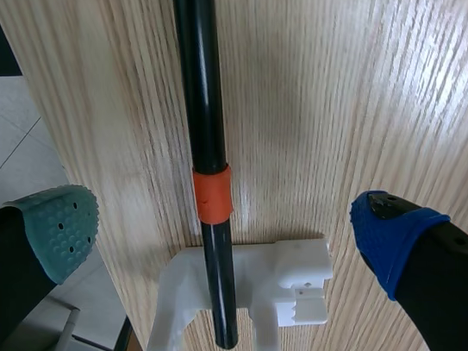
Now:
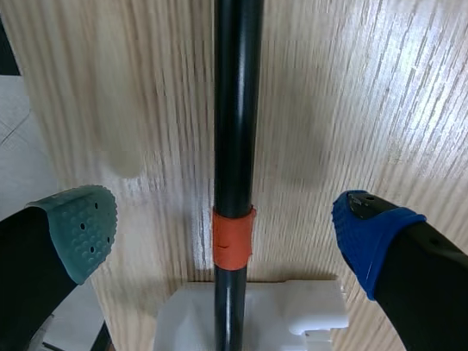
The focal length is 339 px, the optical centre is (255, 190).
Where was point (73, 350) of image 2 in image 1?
[101, 341]
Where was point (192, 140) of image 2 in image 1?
[173, 110]
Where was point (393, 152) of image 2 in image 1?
[359, 109]
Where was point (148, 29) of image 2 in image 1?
[122, 10]
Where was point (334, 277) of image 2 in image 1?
[321, 235]
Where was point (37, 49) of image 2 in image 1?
[28, 37]
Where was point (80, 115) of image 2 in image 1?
[72, 94]
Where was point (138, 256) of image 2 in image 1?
[138, 225]
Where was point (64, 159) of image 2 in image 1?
[62, 137]
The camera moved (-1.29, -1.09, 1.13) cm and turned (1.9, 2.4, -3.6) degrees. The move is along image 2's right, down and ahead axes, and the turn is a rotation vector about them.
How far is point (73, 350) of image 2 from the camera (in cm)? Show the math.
Match in image 1: (101, 341)
Lens distortion: small
With the camera's turn undone = (101, 341) rotated by (-1.9, -2.4, 3.6) degrees = (71, 347)
Parallax in y = 347 - 350 = -3 px, too small to triangulate
Estimated depth: about 163.7 cm
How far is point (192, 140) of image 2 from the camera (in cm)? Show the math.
Match in image 1: (173, 110)
Lens distortion: small
With the camera's turn undone = (173, 110) rotated by (-1.9, -2.4, 3.6) degrees = (163, 116)
Parallax in x = 163 - 192 = -29 px
Pixels from centre = 163 - 255 = -92 px
Depth = (focal length * move right - pixels from centre * move ahead) / parallax = (339 * (-1.29) - (-92) * 1.13) / (-29) = (-437.31 - (-103.96)) / (-29) = -333.35 / (-29) = 11.5 cm
